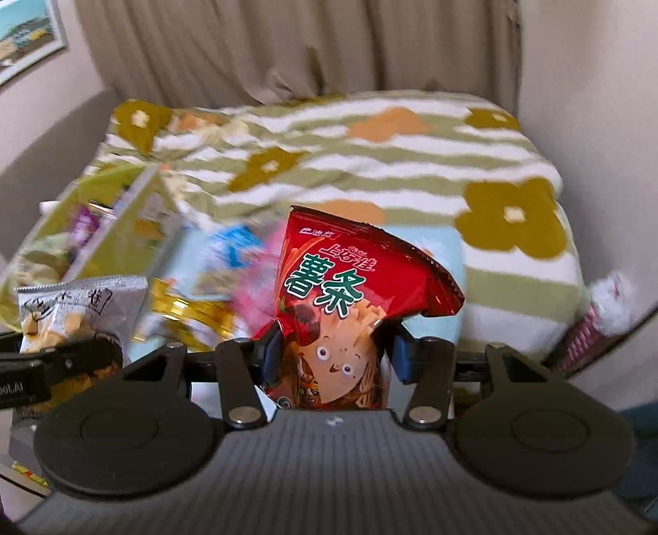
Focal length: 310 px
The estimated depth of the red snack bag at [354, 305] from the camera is 11.7 centimeters.
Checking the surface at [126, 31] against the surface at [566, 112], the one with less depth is the surface at [566, 112].
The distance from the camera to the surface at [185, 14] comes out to 99.4 centimeters.
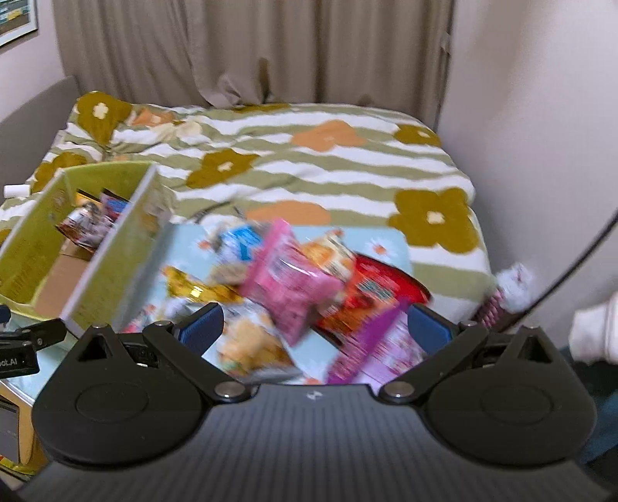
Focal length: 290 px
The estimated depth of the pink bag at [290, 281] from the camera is 31.7 centimeters.
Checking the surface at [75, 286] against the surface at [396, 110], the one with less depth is the surface at [75, 286].
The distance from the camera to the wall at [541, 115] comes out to 58.6 centimeters.
